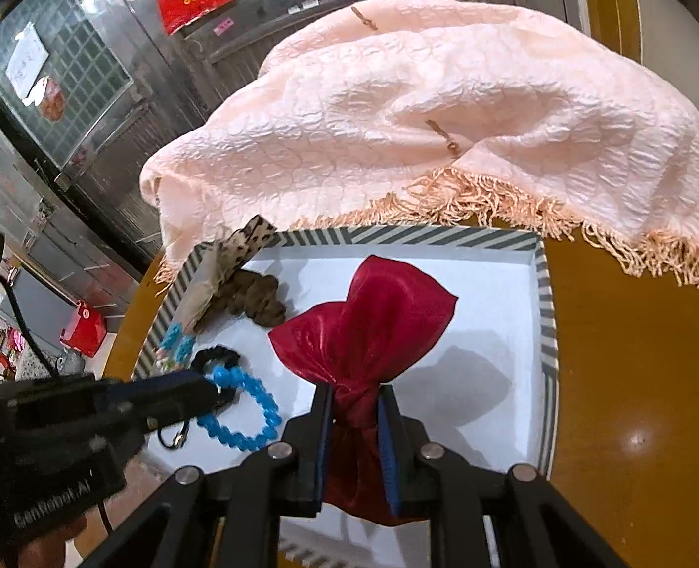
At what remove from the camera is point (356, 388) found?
108mm

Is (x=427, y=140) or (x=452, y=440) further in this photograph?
(x=427, y=140)

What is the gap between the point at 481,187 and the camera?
0.25 m

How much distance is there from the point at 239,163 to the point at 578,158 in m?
0.35

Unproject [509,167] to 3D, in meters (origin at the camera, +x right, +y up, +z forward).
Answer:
(0.149, 0.113, 0.243)

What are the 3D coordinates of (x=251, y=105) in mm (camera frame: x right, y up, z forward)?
(-109, 206, 288)

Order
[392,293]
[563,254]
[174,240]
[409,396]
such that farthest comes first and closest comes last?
[174,240] → [563,254] → [409,396] → [392,293]

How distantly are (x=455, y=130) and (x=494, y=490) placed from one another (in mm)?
297

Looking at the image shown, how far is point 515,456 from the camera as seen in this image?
0.445ft

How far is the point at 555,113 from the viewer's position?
6.62 inches

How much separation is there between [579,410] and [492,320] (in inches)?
3.46

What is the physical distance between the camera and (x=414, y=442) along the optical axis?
80mm

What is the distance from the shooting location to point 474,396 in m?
0.17

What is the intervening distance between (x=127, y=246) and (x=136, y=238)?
10.1 centimetres

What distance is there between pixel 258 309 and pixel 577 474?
0.822ft

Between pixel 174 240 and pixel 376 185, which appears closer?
pixel 376 185

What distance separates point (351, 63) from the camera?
30.7 cm

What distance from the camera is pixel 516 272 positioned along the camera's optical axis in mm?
204

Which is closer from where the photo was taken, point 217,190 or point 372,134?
point 372,134

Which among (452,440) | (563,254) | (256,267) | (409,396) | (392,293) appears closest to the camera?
(392,293)

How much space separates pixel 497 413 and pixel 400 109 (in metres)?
0.28

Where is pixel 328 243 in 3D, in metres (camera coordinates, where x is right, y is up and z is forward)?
(-0.018, 0.034, 0.255)

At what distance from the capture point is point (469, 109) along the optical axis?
0.22 metres
